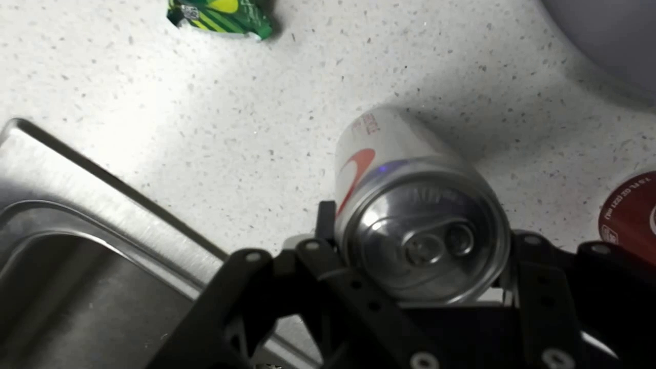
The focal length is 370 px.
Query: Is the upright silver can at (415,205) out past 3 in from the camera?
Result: Yes
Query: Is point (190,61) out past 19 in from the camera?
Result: No
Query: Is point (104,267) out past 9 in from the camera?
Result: Yes
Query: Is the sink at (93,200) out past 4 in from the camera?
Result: Yes
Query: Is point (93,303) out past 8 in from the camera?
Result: Yes
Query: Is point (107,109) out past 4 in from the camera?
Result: Yes
